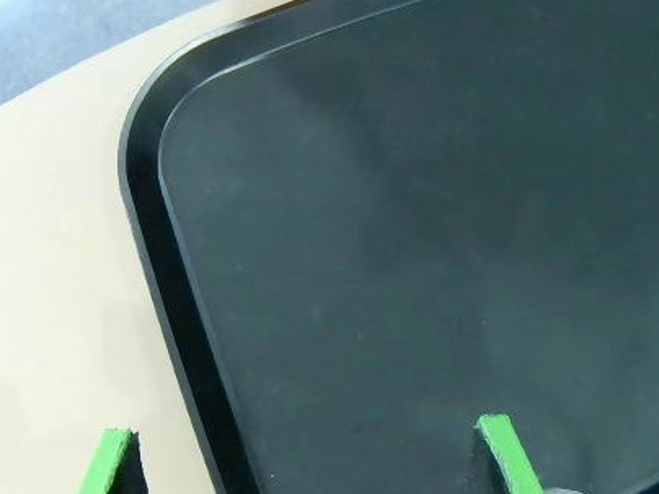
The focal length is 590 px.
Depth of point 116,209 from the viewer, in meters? 0.251 meters
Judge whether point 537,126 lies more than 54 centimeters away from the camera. Nope
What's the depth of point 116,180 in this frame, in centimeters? 25.5 centimeters
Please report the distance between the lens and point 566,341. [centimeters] 22.2 centimeters
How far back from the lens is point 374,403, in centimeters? 22.2 centimeters
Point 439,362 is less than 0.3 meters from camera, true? Yep
